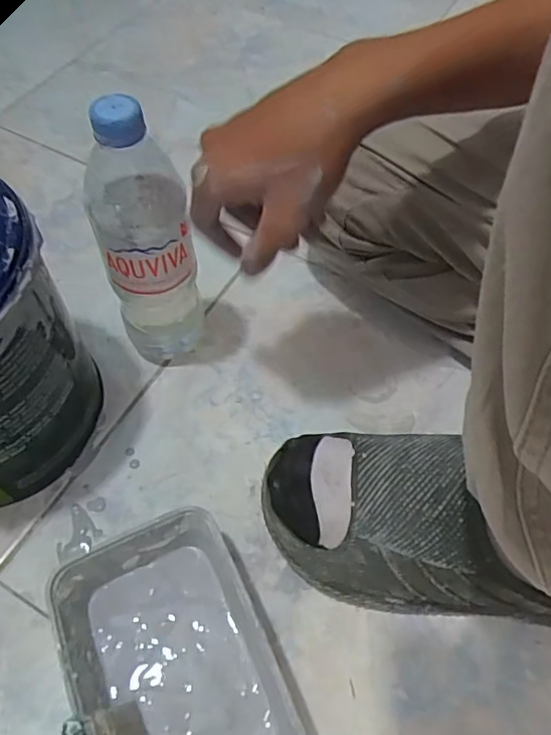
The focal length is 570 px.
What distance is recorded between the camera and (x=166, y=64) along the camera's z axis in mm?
765

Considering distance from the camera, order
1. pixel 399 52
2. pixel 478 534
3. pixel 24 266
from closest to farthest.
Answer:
pixel 399 52
pixel 24 266
pixel 478 534

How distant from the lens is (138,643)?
15.42 inches

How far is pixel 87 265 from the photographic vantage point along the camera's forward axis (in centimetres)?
57.1

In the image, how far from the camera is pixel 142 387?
504 mm

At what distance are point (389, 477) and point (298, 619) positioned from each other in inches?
4.85

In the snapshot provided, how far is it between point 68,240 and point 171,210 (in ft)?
0.750

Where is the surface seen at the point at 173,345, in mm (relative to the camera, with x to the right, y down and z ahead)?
(-92, -20, 510)

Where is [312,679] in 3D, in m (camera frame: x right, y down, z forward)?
(0.025, 0.213, 0.386)

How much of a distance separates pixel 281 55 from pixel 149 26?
18.3 centimetres

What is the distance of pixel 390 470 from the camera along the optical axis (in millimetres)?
392

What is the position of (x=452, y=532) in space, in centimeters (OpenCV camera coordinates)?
(11.5, 10.6, 36.6)

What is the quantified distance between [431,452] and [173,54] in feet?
2.165

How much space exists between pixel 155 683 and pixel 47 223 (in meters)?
0.460

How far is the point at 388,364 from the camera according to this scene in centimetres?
52.1

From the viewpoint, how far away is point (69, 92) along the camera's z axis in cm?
70.3

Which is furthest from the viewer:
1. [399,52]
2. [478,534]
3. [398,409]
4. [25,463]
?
[398,409]

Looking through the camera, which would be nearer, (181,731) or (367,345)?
(181,731)

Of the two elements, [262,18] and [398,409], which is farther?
[262,18]

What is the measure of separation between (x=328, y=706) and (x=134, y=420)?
263 mm

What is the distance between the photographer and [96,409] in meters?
0.474

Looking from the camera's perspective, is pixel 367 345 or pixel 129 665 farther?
pixel 367 345

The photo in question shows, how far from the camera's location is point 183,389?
0.501m
